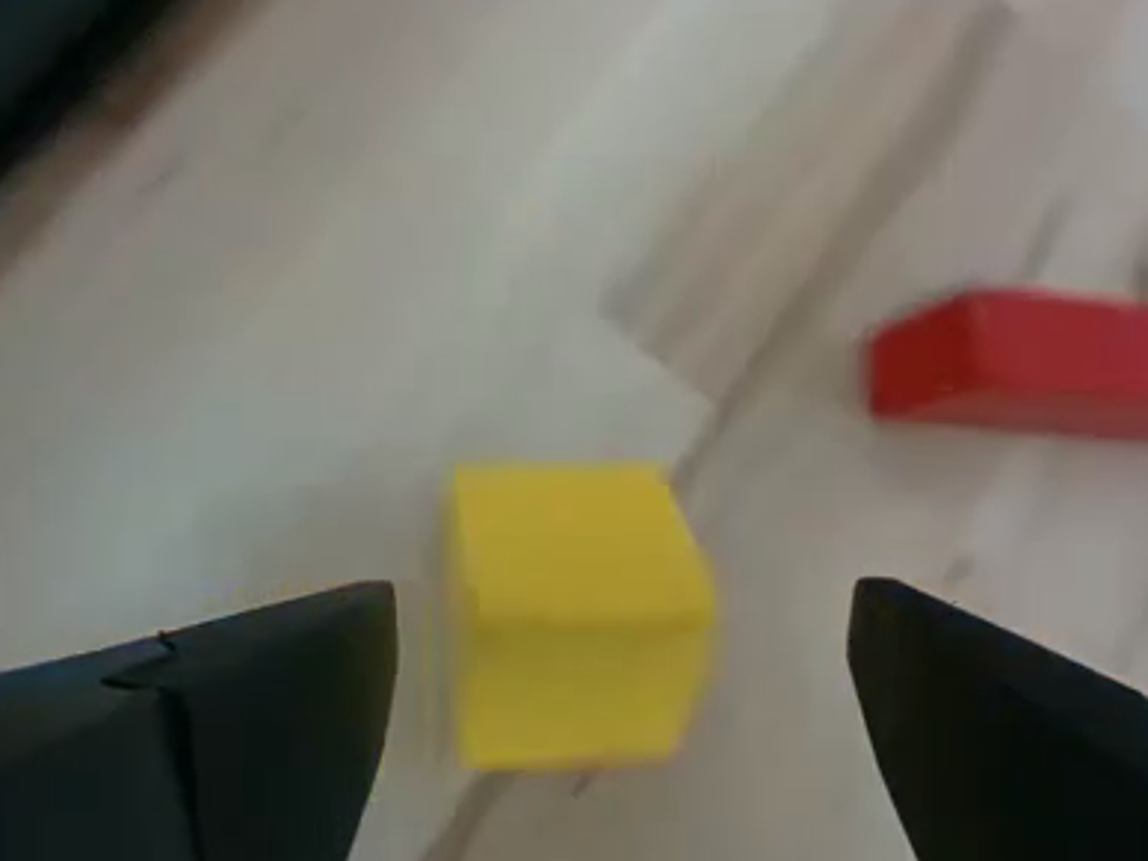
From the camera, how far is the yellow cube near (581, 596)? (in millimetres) 108 millimetres
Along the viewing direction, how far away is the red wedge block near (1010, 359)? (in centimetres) 12.5 centimetres
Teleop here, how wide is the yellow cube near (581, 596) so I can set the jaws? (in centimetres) 2.9 centimetres
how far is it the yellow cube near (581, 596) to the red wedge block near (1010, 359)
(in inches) 2.6 inches
